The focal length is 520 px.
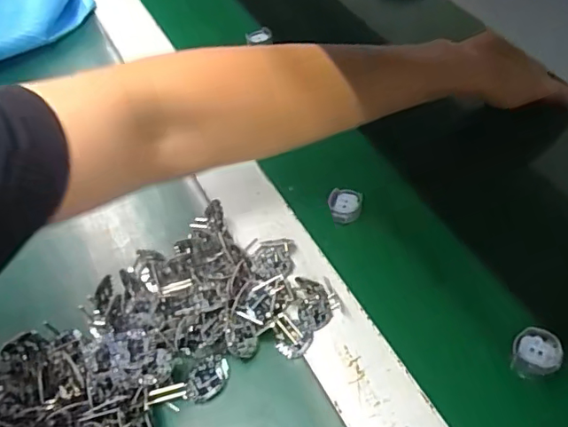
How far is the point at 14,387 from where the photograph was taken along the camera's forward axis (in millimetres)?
346

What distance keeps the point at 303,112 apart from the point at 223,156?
0.061m

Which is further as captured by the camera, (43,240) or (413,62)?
(43,240)

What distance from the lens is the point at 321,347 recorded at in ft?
1.113

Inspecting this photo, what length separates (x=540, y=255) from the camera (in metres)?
0.795

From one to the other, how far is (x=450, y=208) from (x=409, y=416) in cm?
32.5

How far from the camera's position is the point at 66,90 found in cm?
28.6

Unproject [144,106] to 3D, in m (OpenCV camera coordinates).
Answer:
(-0.077, -0.060, 0.306)

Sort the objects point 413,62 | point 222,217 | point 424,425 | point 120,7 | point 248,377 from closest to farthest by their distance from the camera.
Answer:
point 424,425, point 248,377, point 413,62, point 222,217, point 120,7

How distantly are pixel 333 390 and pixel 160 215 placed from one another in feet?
0.652

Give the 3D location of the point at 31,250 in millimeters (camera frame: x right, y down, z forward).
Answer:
(-183, 27, 412)

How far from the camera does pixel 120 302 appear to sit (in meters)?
0.361

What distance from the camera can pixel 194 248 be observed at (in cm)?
38.7

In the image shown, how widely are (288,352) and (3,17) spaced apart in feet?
1.587

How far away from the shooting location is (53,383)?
1.146 ft

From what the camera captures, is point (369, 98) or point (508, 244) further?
point (508, 244)

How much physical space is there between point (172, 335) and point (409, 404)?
15.3 cm

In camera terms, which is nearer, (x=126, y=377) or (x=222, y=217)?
(x=126, y=377)

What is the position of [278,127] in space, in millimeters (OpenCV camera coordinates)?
(-2, -58, 352)

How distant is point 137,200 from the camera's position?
431mm

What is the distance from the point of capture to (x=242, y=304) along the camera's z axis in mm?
355

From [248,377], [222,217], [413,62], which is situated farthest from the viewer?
[222,217]

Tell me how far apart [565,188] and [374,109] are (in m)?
0.527
